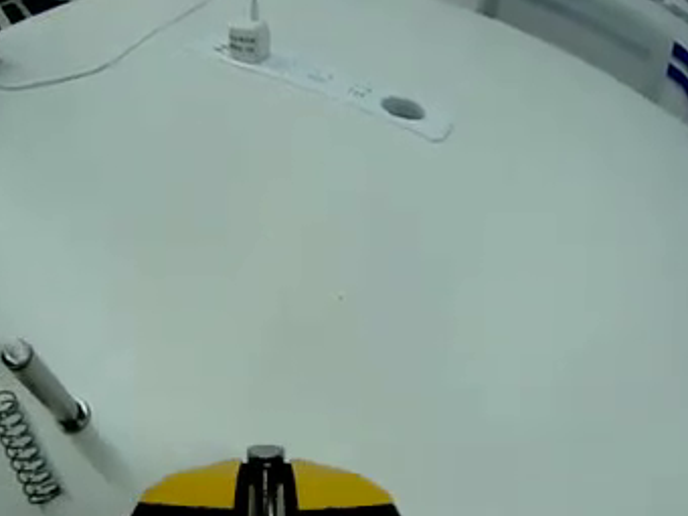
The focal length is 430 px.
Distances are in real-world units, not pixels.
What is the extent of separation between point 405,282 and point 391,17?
21.34 inches

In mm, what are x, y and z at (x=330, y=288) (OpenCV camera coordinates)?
(-7, 15, 218)

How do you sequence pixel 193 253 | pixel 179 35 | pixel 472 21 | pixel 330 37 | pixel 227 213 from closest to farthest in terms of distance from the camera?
pixel 193 253 → pixel 227 213 → pixel 179 35 → pixel 330 37 → pixel 472 21

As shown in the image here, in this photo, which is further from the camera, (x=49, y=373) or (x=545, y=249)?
(x=545, y=249)

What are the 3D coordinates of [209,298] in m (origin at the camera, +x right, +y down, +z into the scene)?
(-0.066, 0.020, 0.201)

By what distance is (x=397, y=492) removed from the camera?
0.154m

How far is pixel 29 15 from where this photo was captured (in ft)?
5.066

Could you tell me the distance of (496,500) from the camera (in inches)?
6.11

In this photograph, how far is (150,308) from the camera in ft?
0.627

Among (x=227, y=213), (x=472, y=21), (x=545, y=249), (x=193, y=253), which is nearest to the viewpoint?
(x=193, y=253)

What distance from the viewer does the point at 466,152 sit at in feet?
1.092

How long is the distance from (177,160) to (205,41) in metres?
0.251

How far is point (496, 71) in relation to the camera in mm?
497

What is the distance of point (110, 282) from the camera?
196 mm

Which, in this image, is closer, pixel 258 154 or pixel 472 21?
pixel 258 154

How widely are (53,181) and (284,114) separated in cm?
18.6

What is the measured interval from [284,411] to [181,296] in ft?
0.256

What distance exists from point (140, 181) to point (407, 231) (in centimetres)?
17.3

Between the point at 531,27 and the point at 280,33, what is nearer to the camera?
the point at 280,33

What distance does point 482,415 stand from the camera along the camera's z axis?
7.19 inches

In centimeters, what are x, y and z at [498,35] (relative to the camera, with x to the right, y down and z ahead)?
(29.2, -38.9, 65.6)

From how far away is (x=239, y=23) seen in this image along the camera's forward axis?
14.39 inches

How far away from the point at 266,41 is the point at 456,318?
1.074ft
